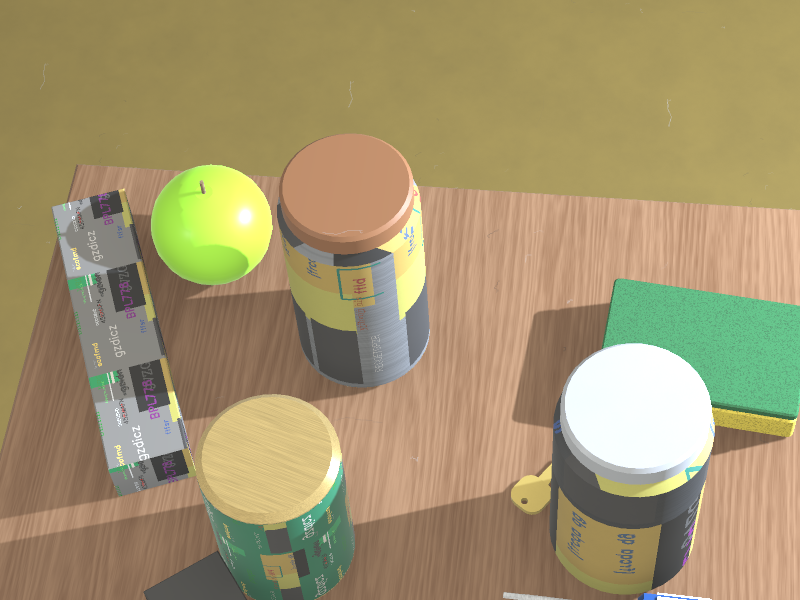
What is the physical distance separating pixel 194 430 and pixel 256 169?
3.606ft

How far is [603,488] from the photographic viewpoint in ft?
2.885

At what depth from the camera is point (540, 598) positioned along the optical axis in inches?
38.14

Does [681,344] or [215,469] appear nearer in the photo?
[215,469]

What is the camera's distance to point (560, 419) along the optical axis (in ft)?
2.922

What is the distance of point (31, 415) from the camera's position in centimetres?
106.0

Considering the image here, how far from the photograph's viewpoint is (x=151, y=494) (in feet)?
3.374

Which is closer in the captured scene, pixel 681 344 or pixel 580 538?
pixel 580 538

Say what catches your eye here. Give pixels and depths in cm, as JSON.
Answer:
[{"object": "sponge", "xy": [719, 348], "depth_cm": 103.0}]

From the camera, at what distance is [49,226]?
209.4 centimetres

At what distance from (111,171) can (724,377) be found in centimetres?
41.0

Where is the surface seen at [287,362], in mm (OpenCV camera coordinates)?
(-66, 37, 1071)

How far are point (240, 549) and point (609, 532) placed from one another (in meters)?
0.189

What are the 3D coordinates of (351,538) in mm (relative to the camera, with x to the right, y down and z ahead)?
(-26, 129, 982)

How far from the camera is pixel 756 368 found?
102.2 centimetres

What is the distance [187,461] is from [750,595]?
0.318 meters

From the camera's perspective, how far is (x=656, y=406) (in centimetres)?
88.0

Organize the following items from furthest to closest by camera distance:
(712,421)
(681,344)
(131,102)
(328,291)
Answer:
(131,102), (681,344), (328,291), (712,421)
